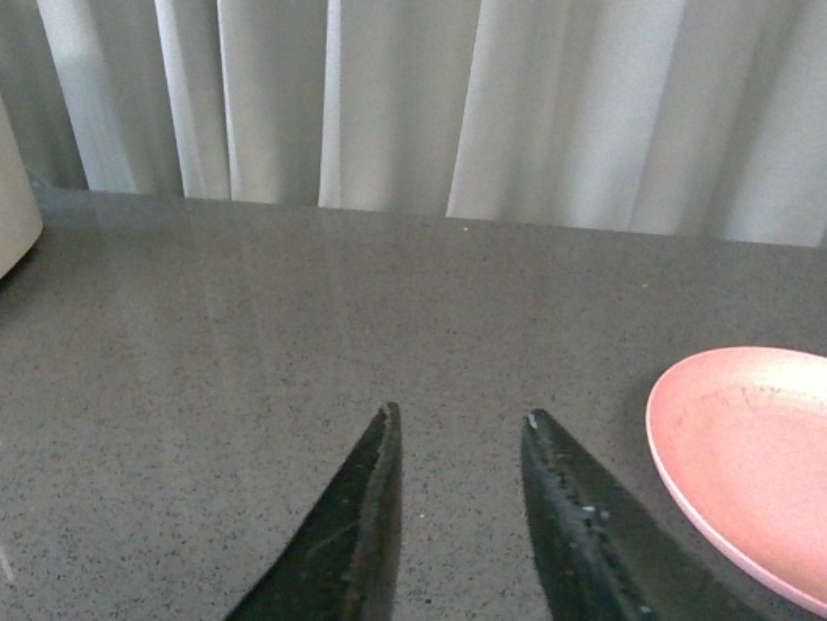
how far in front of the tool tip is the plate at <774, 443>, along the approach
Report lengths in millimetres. 239 mm
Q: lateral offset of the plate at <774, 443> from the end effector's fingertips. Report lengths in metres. 0.247 m to the right
